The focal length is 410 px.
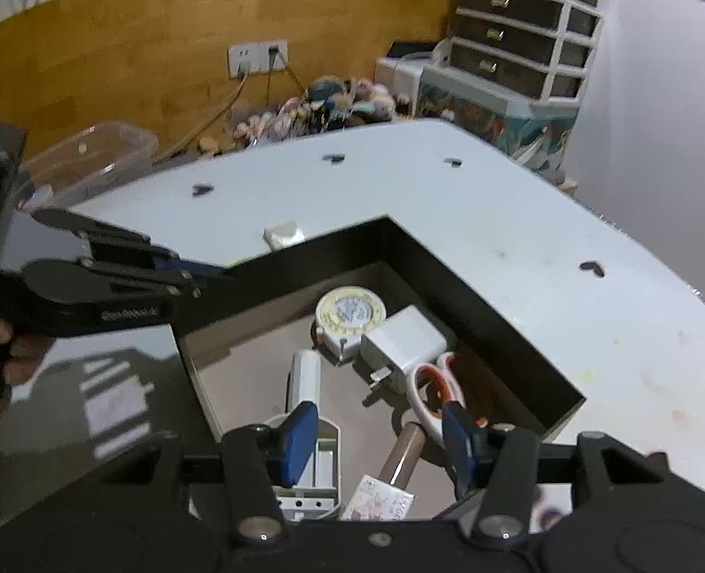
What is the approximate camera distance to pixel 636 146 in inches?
32.30

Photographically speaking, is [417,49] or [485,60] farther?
[417,49]

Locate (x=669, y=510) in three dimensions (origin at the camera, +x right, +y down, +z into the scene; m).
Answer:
(0.052, 0.037, 0.045)

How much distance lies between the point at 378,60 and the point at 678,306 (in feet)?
3.690

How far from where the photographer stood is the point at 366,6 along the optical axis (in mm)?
1022

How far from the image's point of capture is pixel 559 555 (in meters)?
0.043

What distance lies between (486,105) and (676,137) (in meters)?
0.487

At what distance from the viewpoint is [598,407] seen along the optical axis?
259 mm

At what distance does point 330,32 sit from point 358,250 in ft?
3.330

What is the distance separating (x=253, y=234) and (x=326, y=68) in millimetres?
916

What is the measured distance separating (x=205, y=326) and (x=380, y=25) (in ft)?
3.853

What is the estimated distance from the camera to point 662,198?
2.614 ft

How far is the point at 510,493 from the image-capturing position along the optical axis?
0.201 ft

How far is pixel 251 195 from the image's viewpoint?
46.3cm

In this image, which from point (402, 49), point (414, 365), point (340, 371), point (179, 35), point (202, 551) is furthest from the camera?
point (402, 49)

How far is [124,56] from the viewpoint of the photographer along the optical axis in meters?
0.795

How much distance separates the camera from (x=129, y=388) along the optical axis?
0.269 metres

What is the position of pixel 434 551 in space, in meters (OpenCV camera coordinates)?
(0.011, 0.037, 0.048)

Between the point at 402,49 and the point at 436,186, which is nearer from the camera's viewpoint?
the point at 436,186

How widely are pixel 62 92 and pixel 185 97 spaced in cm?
34.5

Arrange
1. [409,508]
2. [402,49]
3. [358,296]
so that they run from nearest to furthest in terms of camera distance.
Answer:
1. [409,508]
2. [358,296]
3. [402,49]

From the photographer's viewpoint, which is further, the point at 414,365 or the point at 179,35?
the point at 179,35

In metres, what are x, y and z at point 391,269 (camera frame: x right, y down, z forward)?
(0.031, -0.013, 0.328)
